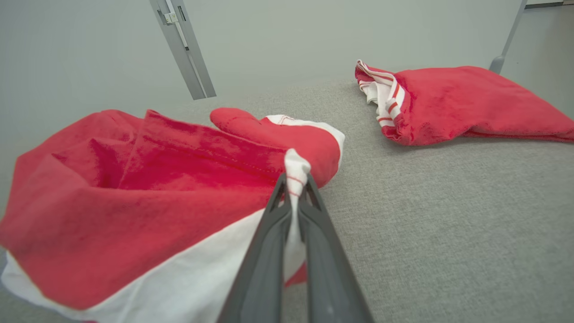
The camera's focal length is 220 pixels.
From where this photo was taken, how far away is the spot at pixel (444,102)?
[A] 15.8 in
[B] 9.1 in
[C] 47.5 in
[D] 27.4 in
[B]
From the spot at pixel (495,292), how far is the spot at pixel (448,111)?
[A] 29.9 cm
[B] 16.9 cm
[B]
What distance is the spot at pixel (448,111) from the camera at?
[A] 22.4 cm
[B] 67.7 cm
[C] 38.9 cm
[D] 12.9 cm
[A]
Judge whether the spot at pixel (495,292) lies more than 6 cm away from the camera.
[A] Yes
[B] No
[A]
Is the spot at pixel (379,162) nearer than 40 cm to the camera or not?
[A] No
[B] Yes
[B]
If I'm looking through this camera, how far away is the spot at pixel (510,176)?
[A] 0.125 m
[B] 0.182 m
[B]
